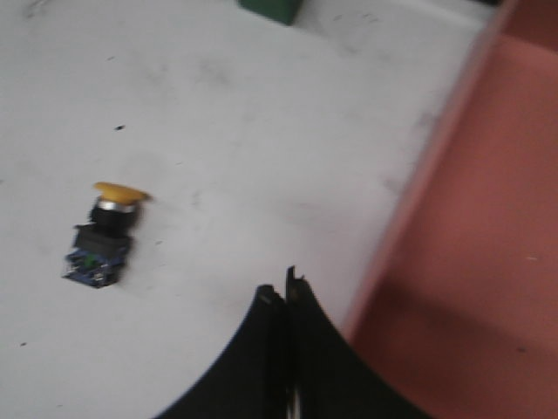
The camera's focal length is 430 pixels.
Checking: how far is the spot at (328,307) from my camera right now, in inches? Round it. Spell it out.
Thirteen inches.
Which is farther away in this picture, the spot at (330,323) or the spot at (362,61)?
The spot at (362,61).
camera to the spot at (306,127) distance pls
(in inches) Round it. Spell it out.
Fourteen inches.
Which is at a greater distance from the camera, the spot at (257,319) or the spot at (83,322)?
The spot at (83,322).
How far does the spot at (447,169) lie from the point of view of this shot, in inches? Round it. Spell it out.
Thirteen inches.
